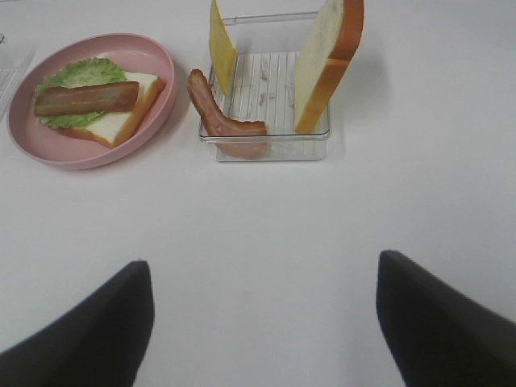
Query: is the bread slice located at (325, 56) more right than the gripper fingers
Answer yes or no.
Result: yes
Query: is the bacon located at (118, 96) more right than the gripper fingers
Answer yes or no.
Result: no
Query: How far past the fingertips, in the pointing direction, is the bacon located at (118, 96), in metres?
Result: 0.371m
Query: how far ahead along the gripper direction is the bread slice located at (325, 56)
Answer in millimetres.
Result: 283mm
